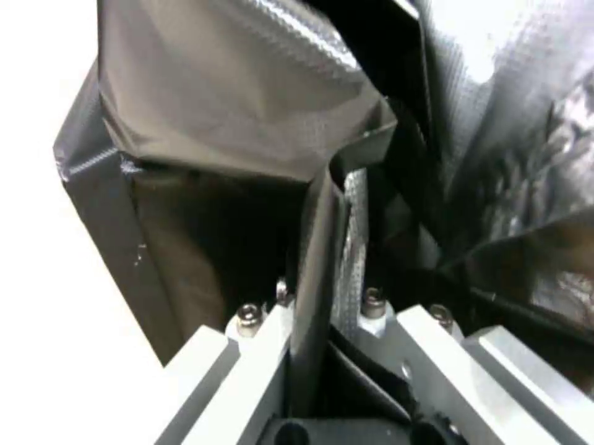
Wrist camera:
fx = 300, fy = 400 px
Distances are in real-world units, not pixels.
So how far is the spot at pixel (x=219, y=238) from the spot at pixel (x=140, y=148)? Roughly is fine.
That's roughly 4 cm.

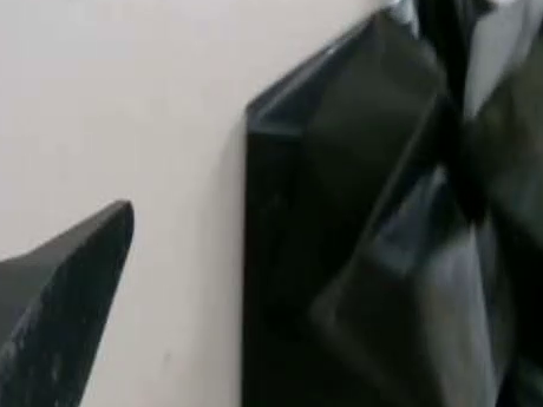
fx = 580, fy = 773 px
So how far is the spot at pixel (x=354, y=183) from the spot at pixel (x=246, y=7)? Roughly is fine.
That's roughly 11 cm.

